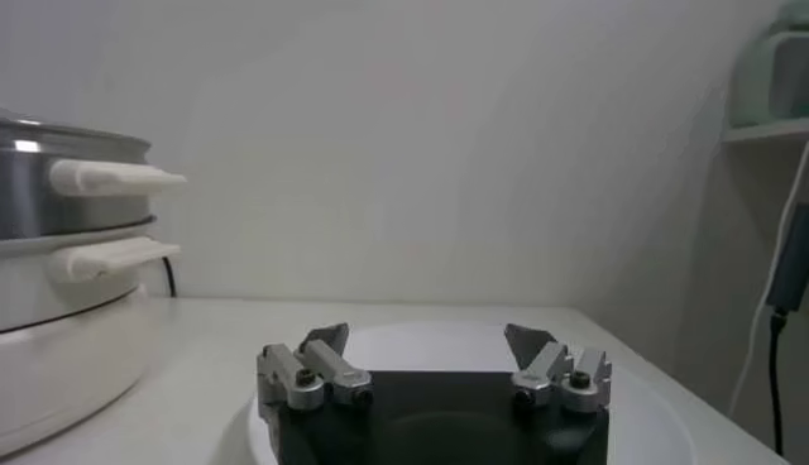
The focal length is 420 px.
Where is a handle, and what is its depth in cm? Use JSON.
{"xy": [82, 178], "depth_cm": 27.0}
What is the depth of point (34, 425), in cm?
27.8
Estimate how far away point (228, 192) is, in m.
0.64
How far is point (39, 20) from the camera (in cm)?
59.3
